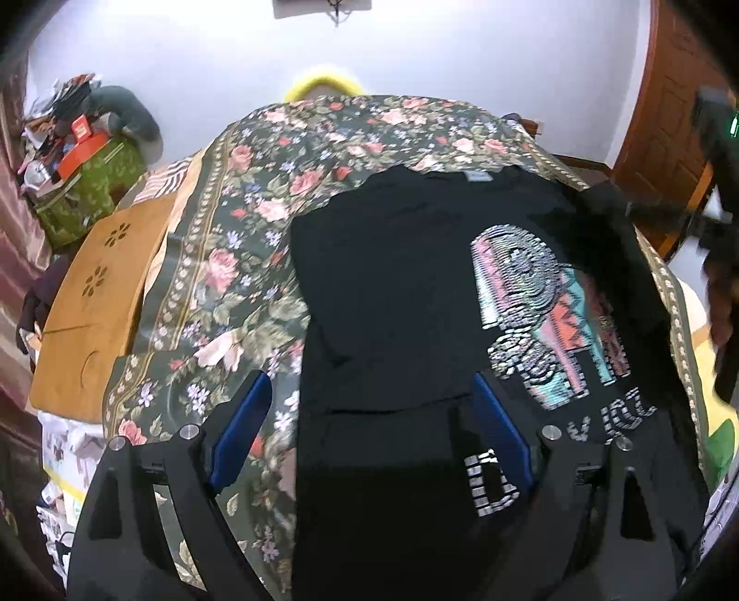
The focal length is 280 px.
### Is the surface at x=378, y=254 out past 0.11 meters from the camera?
Yes

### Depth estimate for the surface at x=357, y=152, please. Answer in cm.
That's 43.5 centimeters.

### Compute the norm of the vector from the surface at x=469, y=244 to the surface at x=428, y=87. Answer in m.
Around 1.353 meters, point to point.

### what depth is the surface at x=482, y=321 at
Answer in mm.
I'd say 176 millimeters.

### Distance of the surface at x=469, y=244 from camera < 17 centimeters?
No

